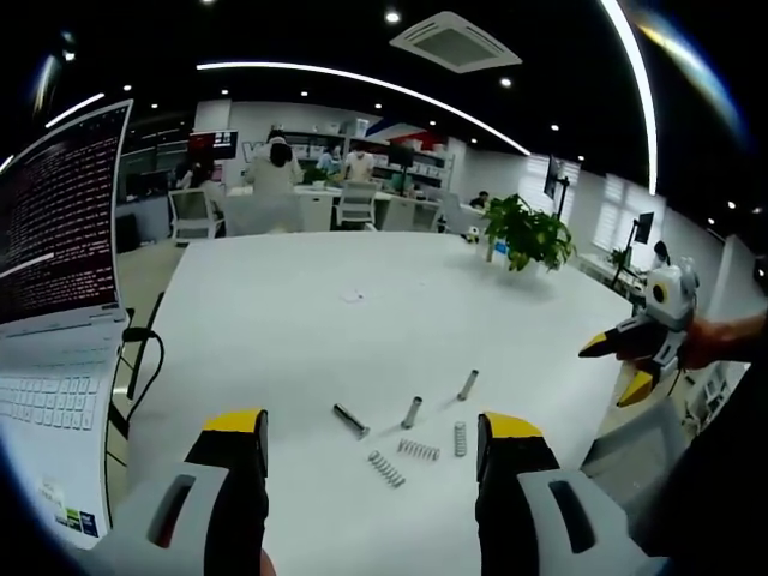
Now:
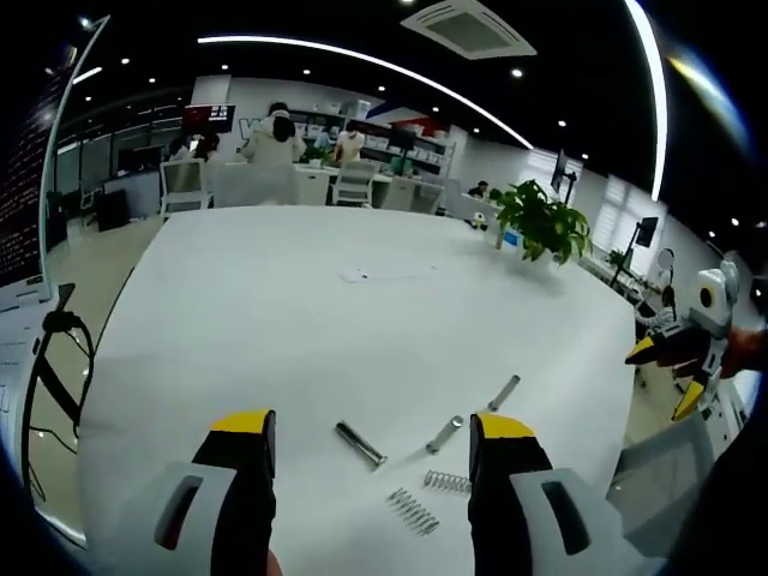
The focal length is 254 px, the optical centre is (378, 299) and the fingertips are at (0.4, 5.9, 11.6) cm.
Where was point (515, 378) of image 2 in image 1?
[474, 372]
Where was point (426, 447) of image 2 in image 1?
[401, 423]
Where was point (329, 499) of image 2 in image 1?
[325, 458]
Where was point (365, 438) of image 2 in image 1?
[355, 415]
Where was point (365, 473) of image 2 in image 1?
[353, 441]
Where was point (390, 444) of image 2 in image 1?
[373, 419]
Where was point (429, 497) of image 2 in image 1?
[400, 460]
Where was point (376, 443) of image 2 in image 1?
[362, 418]
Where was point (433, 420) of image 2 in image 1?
[407, 402]
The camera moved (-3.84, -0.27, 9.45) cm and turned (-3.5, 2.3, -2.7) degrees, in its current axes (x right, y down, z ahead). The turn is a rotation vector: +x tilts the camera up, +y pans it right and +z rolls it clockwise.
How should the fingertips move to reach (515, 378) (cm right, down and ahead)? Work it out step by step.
Same point in image 1: (474, 372)
Lens distortion: too large to triangulate
Depth ≈ 25.7 cm
Right of the camera ≈ 16.1 cm
Down from the camera ≈ 9.3 cm
From the fingertips = (right, down, depth) - fingertips = (16.1, 9.3, 25.7) - (0.4, 5.9, 11.6) = (15.7, 3.4, 14.1) cm
Between the fingers? no
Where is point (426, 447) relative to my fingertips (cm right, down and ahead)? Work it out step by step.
Same point in image 1: (401, 423)
Lens distortion: too large to triangulate
Depth ≈ 22.5 cm
Right of the camera ≈ 4.9 cm
Down from the camera ≈ 15.0 cm
From the fingertips = (right, down, depth) - fingertips = (4.9, 15.0, 22.5) - (0.4, 5.9, 11.6) = (4.5, 9.1, 10.9) cm
Between the fingers? no
